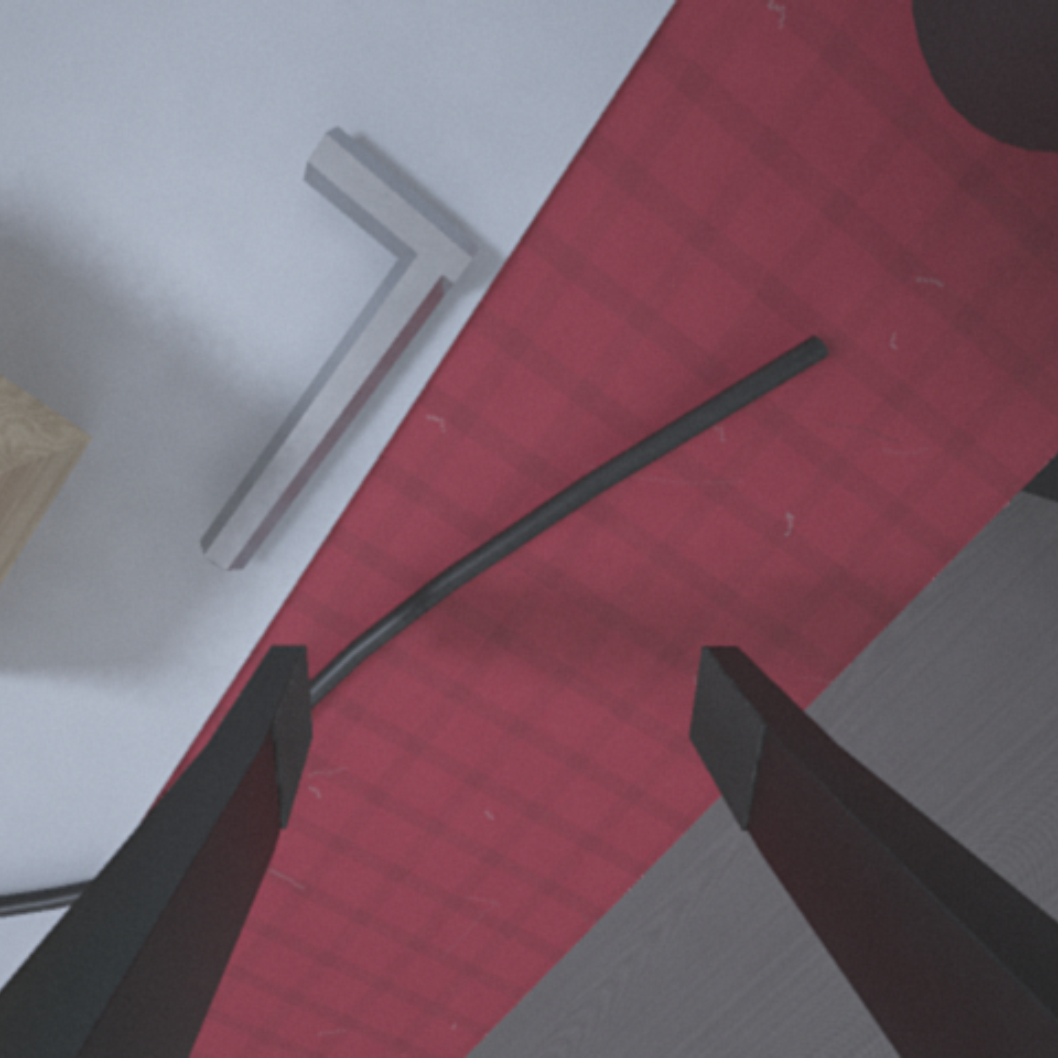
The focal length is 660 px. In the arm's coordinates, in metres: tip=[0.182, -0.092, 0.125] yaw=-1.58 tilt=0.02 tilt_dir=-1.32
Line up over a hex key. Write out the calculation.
Hex key: pixel (360, 351)
Spot straight below the gripper: (484, 606)
Error right in the picture ≈ -0.022 m
Error up in the picture ≈ 0.052 m
Picture right, in the arm's axes = (cos(yaw), sin(yaw)) = (cos(-1.58), sin(-1.58)) = (-0.009, -1.000)
Picture up, in the arm's axes = (-sin(yaw), cos(yaw)) = (1.000, -0.009)
Move = error right × picture right + error up × picture up = -0.022 × (-0.009, -1.000) + 0.052 × (1.000, -0.009) = (0.052, 0.022) m
Target = tip + move = (0.182, -0.092) + (0.052, 0.022) = (0.234, -0.070) m
Distance to move = √(0.052² + 0.022²) = 0.056 m
Lined up before the move (within 0.02 m)? 0.056 ≥ 0.02, so no
